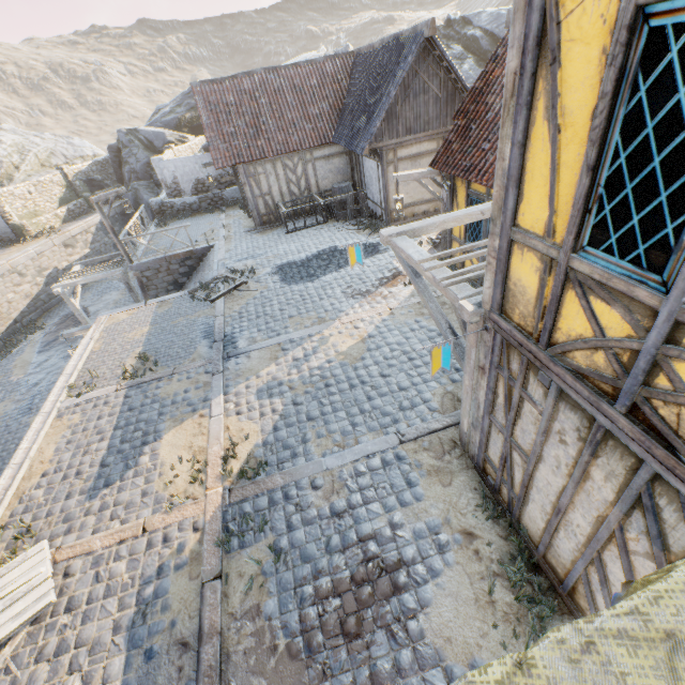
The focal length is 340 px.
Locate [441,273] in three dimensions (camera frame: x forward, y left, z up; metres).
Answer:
(4.96, -1.43, 1.00)

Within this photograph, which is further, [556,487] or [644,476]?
[556,487]

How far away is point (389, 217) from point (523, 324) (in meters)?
11.8

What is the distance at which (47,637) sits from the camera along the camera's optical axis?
4684 millimetres

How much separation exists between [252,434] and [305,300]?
501 centimetres

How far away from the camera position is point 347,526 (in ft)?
17.0

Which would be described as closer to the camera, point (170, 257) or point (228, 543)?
point (228, 543)

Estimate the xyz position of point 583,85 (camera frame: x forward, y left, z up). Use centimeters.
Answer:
(209, -148, 157)

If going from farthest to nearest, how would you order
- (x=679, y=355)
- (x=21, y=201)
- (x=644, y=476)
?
1. (x=21, y=201)
2. (x=644, y=476)
3. (x=679, y=355)

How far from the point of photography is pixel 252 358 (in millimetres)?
8844

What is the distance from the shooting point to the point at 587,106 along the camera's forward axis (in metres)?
2.11

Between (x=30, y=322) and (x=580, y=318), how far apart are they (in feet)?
89.4

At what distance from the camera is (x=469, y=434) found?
5496mm

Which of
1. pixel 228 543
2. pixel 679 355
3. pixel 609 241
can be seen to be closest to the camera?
pixel 679 355

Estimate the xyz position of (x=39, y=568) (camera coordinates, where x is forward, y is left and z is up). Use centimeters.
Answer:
(534, 473, -353)

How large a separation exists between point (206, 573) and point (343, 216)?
14.2 m

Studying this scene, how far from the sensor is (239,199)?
21.2 metres

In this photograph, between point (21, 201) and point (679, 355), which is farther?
point (21, 201)

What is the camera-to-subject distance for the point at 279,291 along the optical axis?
1144cm

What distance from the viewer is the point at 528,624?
4.00m

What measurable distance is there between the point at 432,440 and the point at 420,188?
36.5 feet

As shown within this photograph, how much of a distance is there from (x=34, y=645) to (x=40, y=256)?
24.0m

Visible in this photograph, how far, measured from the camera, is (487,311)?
3.89 m
